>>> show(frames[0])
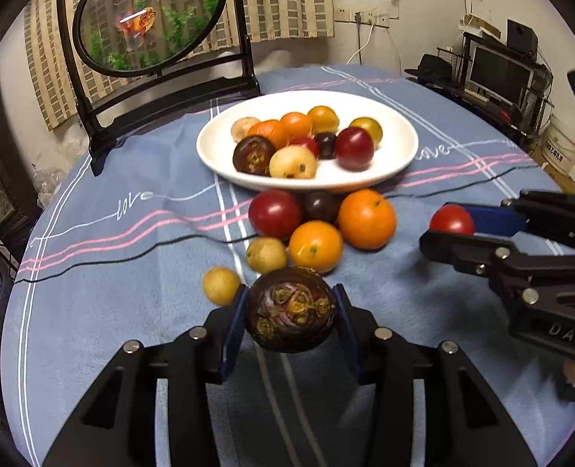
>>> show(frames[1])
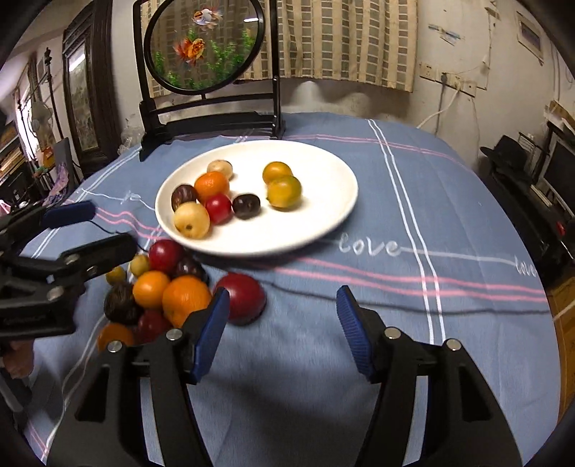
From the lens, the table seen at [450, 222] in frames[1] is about 0.23 m away.
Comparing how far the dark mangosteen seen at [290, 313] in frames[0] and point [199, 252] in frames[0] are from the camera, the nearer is the dark mangosteen seen at [290, 313] in frames[0].
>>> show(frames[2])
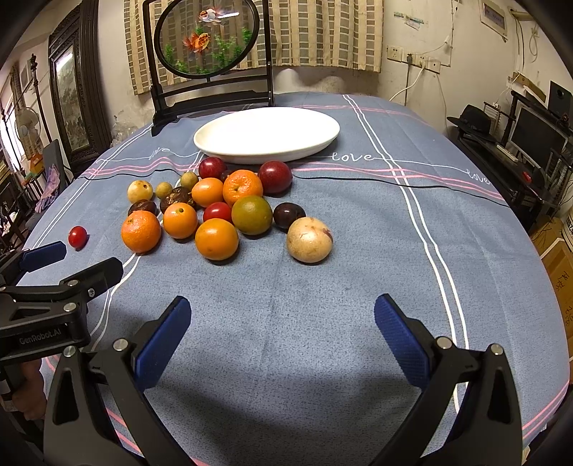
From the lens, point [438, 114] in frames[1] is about 0.76 m away.
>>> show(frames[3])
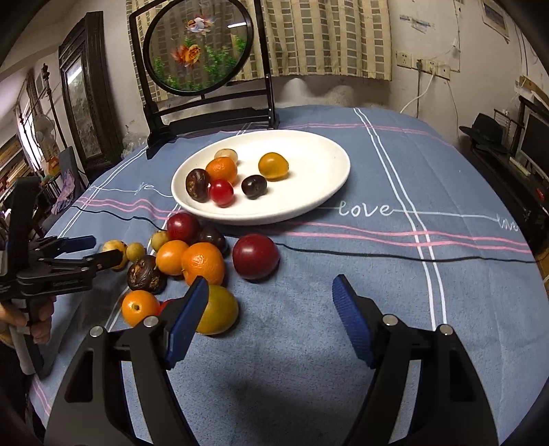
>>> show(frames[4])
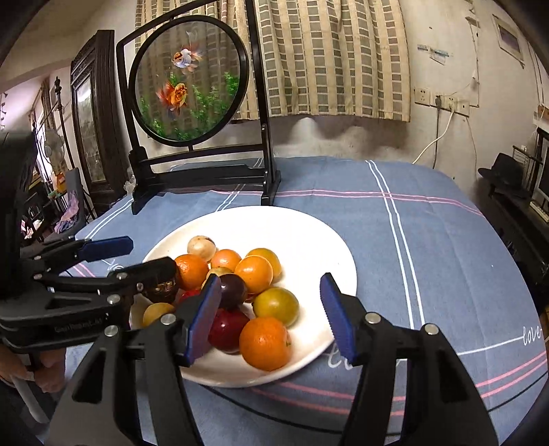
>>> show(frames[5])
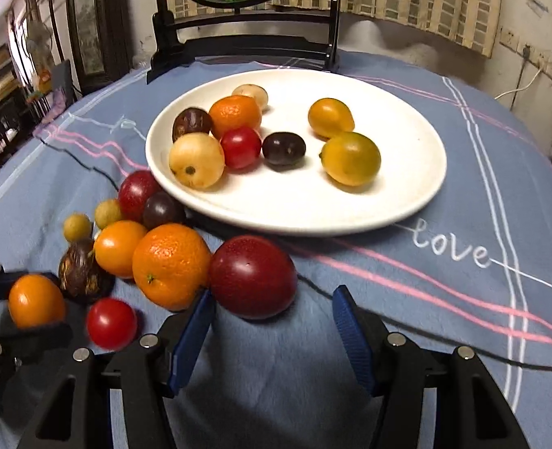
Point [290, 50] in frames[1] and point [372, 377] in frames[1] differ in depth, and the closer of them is point [372, 377] in frames[1].
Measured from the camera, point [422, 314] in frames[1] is 0.15 m away.
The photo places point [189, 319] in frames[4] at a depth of 0.08 m.
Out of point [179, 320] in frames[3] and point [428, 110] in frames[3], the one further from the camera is point [428, 110] in frames[3].
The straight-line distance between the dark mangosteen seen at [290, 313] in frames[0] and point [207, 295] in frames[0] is 0.07 m.
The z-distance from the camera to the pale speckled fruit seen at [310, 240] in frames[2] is 0.17 m.
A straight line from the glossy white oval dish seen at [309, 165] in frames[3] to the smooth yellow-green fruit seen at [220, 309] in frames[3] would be 0.25 m long.
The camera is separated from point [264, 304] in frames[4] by 0.17 m.
